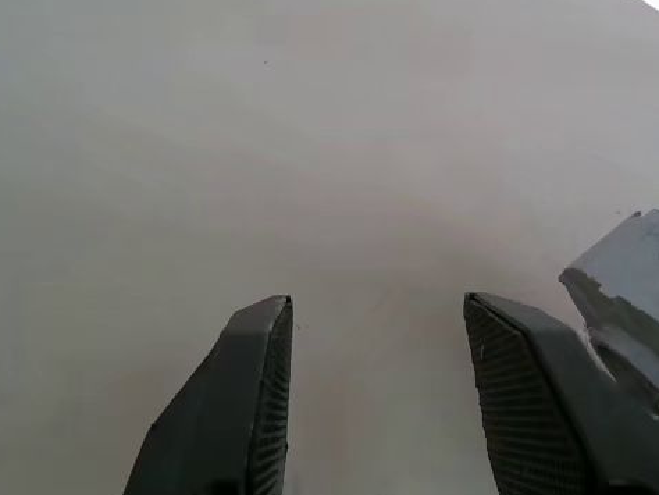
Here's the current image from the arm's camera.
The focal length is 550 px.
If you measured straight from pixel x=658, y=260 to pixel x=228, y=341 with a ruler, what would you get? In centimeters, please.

9.7 centimetres

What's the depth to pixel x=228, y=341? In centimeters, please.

7.8 centimetres

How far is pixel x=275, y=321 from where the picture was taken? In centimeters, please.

8.6 centimetres

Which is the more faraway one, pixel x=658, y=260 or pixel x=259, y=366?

pixel x=658, y=260

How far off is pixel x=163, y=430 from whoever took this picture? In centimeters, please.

6.7 centimetres

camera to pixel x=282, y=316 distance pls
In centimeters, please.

9.2 centimetres

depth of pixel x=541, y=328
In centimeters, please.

7.8 centimetres

